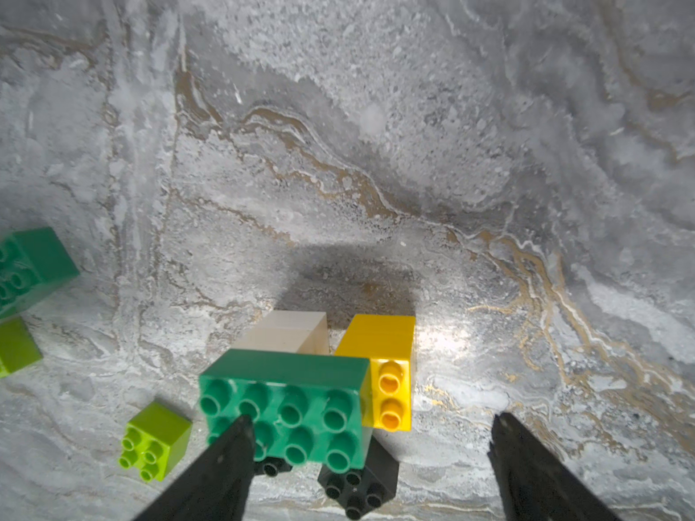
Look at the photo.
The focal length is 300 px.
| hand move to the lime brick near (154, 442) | 5 inches left, then 4 inches down, then 2 inches forward |
